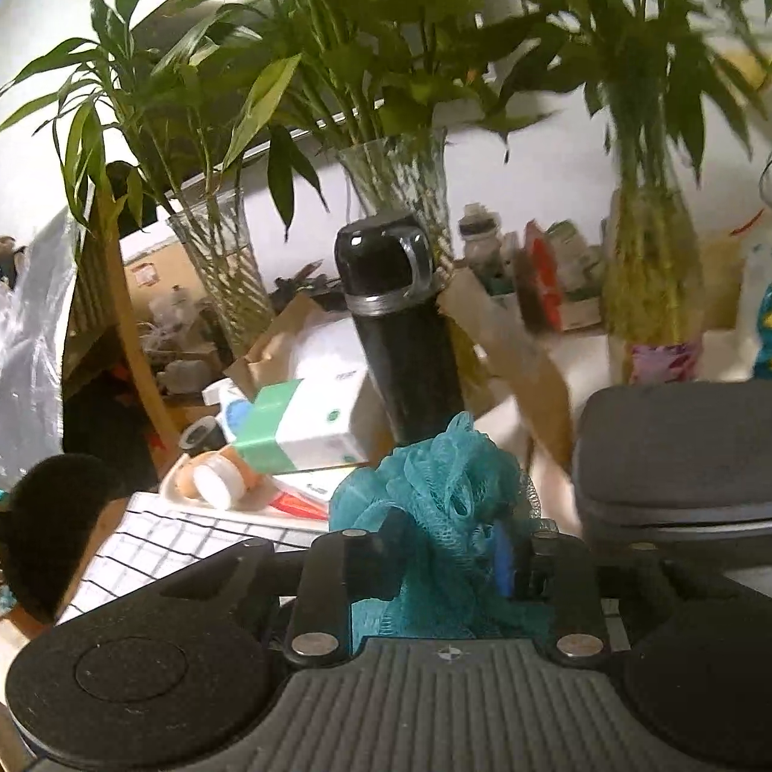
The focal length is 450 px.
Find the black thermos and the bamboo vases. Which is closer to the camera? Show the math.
Black thermos: at (405, 332), depth: about 28.0 cm
Bamboo vases: at (408, 181), depth: about 34.7 cm
Depths: 28.0 < 34.7
Answer: black thermos
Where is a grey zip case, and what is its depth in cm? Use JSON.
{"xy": [715, 464], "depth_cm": 24.9}
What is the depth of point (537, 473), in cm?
37.1
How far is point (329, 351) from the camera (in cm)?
48.8
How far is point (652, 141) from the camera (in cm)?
31.2
